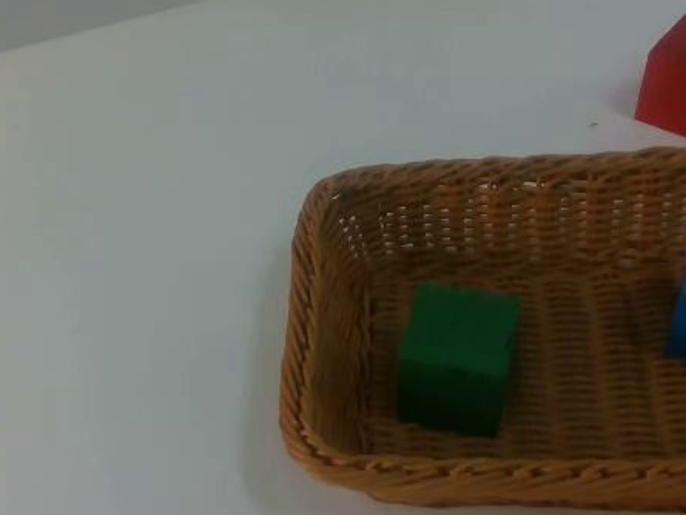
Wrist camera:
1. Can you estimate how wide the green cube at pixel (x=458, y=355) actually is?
About 1.9 inches
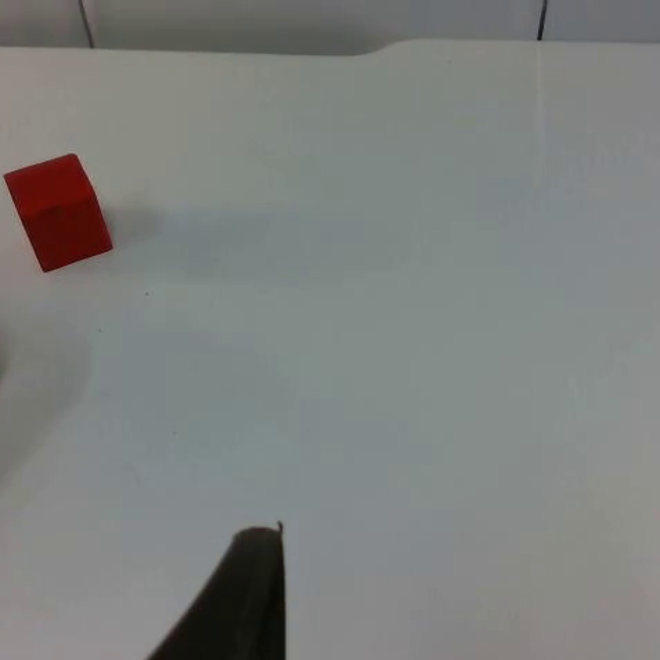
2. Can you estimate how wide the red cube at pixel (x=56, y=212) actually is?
About 1.9 inches
